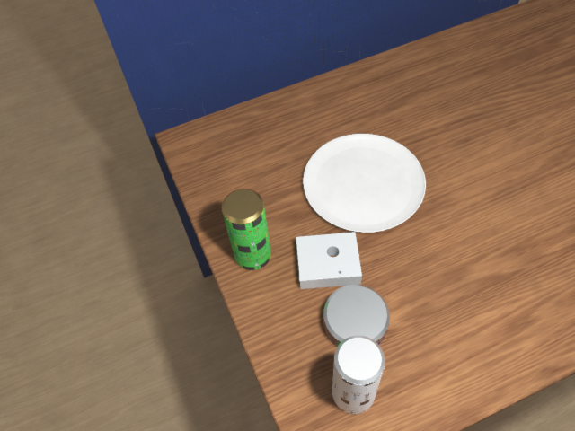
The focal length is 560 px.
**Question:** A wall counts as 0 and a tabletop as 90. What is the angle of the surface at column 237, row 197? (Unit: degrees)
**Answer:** 90

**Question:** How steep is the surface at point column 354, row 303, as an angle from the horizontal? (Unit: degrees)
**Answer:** 0

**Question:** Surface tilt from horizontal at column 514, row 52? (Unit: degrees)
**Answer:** 0

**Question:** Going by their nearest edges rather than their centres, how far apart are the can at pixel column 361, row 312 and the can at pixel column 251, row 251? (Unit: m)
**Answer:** 0.107

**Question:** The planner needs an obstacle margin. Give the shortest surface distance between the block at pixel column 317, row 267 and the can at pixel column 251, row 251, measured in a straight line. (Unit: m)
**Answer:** 0.037

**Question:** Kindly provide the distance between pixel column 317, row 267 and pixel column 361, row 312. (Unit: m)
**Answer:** 0.090

